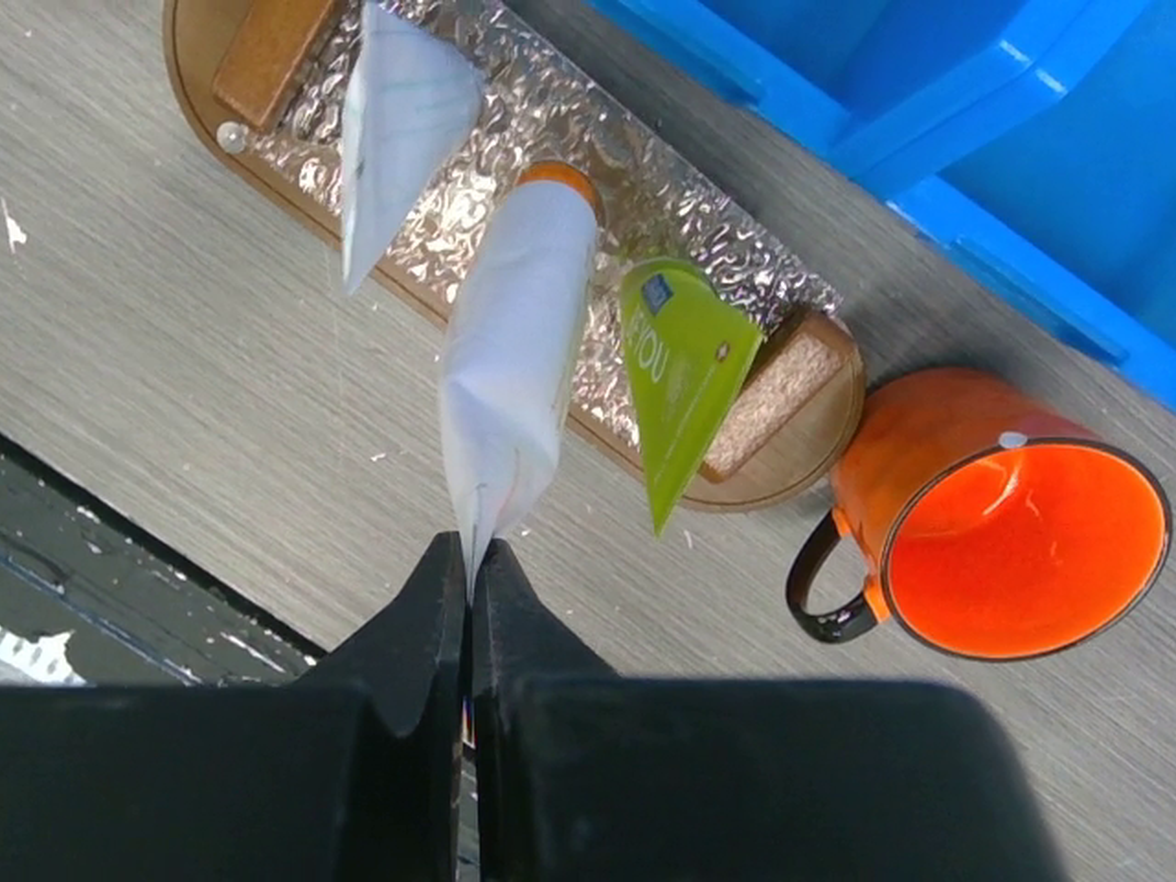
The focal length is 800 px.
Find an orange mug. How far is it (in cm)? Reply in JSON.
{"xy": [1004, 515], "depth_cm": 33.4}
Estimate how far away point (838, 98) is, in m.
0.269
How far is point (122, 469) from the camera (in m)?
0.399
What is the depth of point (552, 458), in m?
0.151
